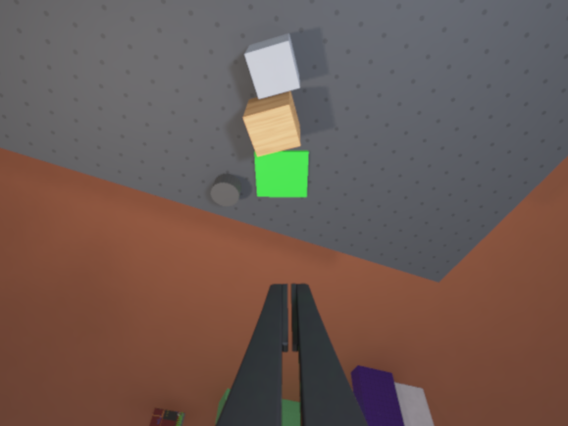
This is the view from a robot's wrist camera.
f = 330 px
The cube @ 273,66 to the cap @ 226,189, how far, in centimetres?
15.6 centimetres
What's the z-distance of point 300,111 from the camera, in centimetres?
35.6 centimetres
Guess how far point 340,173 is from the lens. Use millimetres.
401 millimetres
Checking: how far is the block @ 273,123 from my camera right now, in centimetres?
31.1 centimetres
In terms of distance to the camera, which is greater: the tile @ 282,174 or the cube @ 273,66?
the tile
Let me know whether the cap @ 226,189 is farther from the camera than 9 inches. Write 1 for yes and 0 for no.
1
